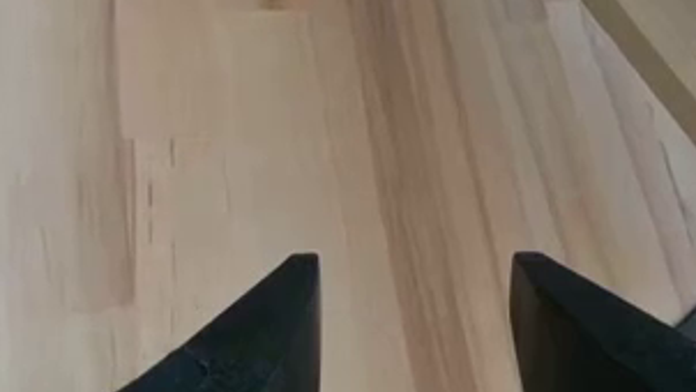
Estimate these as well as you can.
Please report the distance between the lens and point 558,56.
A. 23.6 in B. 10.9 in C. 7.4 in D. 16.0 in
D
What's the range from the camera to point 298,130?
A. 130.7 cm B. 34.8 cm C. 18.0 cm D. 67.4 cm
B
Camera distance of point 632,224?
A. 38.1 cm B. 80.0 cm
A
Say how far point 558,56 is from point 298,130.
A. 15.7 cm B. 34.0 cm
A
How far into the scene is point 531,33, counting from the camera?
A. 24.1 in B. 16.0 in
B
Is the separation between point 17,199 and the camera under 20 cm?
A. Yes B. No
B
